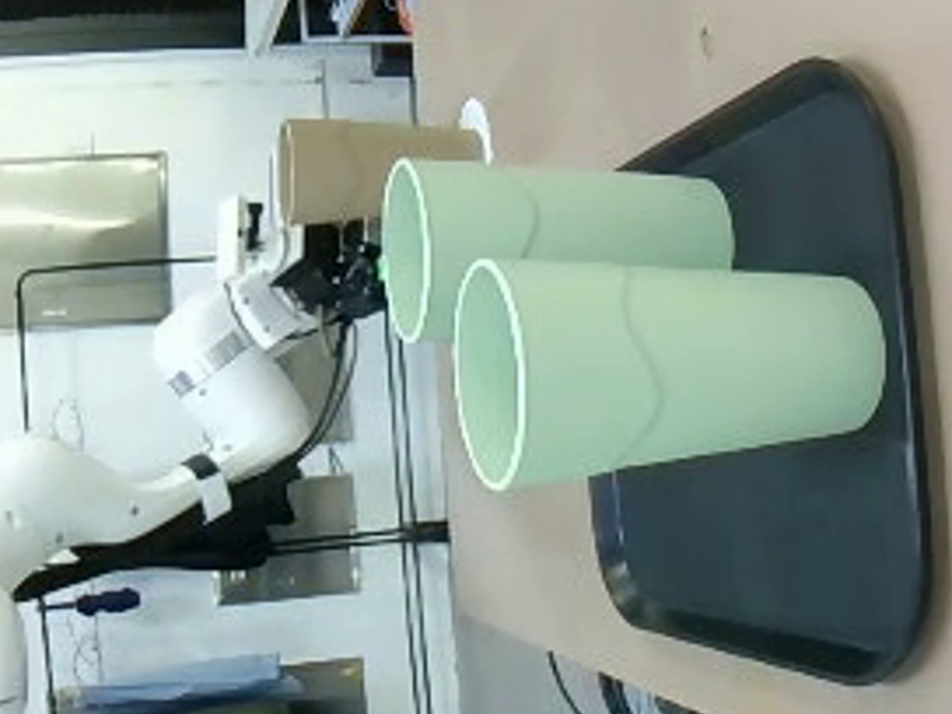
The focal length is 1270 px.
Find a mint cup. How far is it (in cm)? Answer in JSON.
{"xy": [593, 365], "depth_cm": 44.5}
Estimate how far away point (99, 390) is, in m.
4.082
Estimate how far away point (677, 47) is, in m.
0.645
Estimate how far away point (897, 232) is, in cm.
46.8
